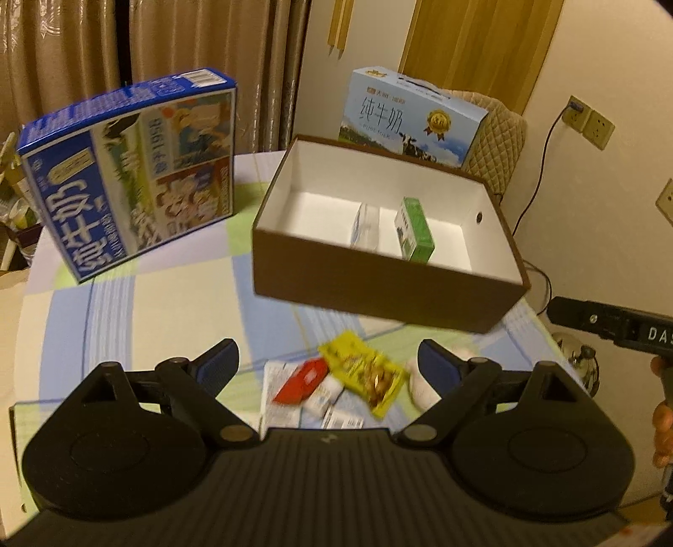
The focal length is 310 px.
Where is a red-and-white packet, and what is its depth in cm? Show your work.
Location: (301, 381)
Endpoints: (290, 374), (312, 394)
Span in pixels = sqrt((312 - 290)^2 + (394 - 374)^2) = 30 px
Physical span: about 3.1 cm
Depth = focal length * physical span / span in pixels = 310 * 3.1 / 30 = 32.0 cm
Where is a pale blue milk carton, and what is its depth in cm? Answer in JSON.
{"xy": [410, 116], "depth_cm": 54.0}
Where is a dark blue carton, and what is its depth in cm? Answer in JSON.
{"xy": [131, 173], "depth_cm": 31.4}
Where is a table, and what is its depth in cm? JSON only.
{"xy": [168, 303], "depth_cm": 37.1}
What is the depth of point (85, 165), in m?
0.260
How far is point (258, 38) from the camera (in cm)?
105.6
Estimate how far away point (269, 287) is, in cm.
38.6
